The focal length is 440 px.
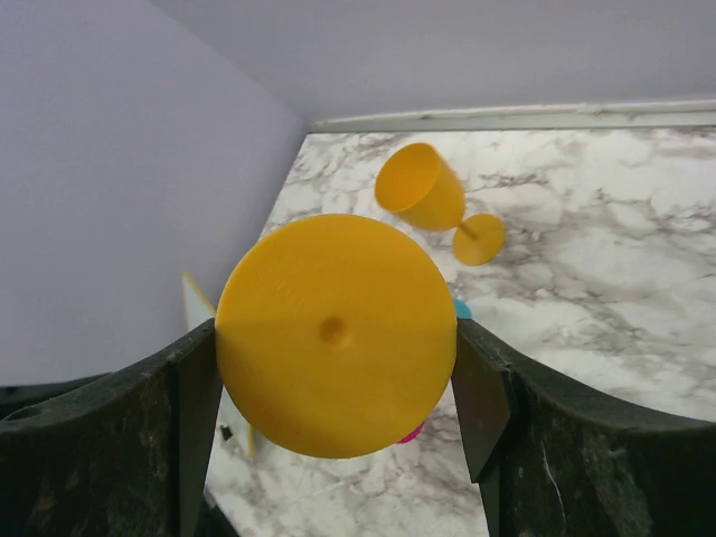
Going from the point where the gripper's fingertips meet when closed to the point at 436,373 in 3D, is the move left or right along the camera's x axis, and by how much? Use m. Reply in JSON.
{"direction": "right", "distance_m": 0.029}

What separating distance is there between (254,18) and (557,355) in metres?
0.652

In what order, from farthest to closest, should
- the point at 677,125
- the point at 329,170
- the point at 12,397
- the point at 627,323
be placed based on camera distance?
the point at 329,170 > the point at 677,125 > the point at 627,323 > the point at 12,397

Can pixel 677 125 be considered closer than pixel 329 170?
Yes

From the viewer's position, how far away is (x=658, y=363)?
40.0cm

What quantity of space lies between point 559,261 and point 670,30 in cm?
24.0

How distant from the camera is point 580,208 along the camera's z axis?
50.0cm

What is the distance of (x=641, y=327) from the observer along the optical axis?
41.9cm

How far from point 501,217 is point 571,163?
102 mm

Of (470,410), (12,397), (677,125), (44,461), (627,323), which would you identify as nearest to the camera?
(44,461)

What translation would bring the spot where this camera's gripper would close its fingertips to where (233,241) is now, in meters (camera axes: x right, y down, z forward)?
(-0.268, -0.082, 0.807)

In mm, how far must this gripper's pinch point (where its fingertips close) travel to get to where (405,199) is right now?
369

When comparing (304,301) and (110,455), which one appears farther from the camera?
(304,301)

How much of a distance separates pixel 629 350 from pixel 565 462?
16.71 inches

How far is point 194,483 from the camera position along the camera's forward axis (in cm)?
11.3

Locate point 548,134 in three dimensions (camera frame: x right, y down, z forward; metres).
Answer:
(0.243, -0.175, 0.563)

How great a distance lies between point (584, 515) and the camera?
6.4cm

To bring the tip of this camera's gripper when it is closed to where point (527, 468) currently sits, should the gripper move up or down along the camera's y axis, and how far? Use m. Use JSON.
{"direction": "down", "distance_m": 0.017}

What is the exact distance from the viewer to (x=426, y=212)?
0.459 m

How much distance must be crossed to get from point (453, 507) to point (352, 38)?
0.621 meters

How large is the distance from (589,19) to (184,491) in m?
0.520

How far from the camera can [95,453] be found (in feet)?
0.237

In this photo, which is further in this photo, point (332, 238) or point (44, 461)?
point (332, 238)

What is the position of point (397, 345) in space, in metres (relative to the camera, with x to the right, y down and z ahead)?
(0.011, 0.022, 0.128)

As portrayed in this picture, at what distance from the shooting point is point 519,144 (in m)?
0.587

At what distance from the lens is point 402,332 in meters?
0.129

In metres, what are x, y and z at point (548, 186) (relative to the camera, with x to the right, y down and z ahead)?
(0.231, -0.103, 0.537)
